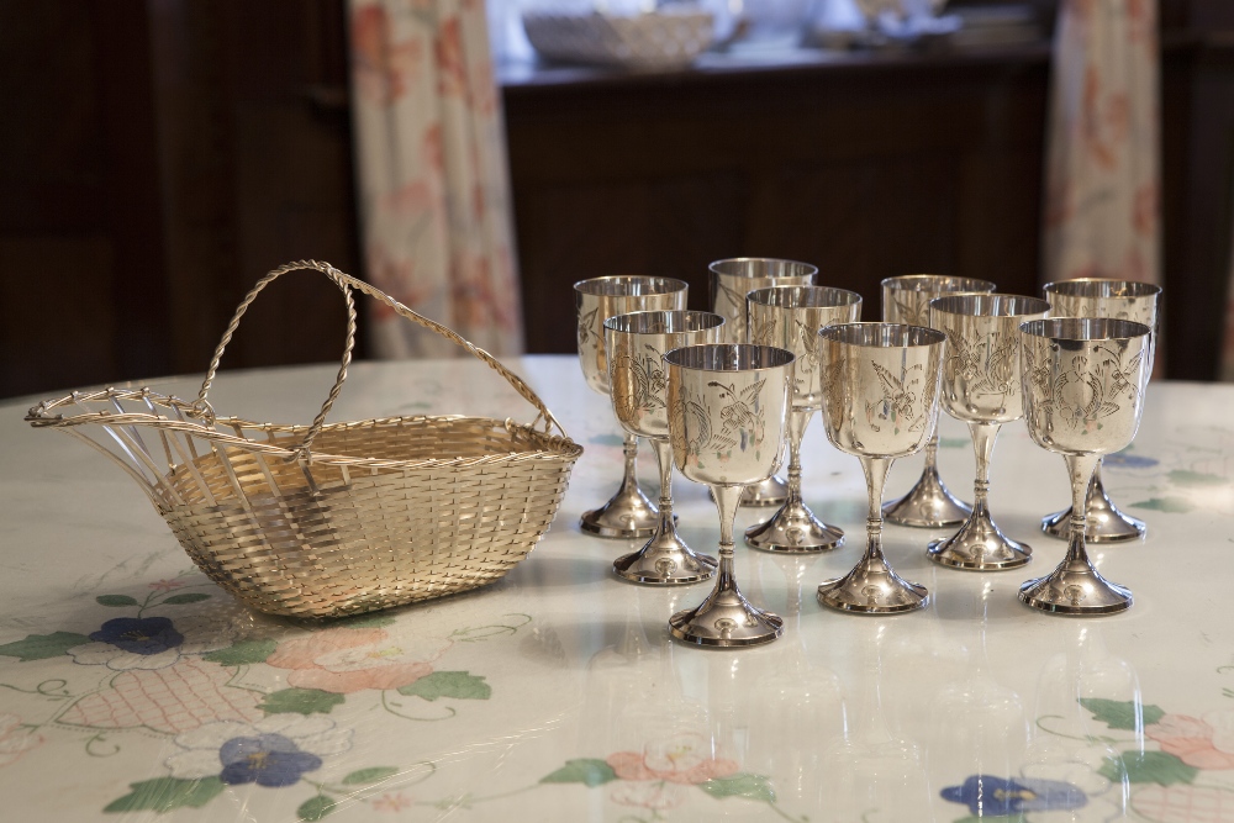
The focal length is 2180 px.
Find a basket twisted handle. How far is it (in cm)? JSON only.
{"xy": [351, 342], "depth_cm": 111.8}
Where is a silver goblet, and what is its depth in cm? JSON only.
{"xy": [728, 463], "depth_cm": 106.8}
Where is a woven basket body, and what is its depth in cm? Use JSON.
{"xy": [333, 491], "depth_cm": 108.9}
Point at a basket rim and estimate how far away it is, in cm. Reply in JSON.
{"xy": [209, 431], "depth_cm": 105.9}
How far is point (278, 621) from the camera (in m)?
1.125
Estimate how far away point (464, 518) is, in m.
1.125
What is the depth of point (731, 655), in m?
1.077
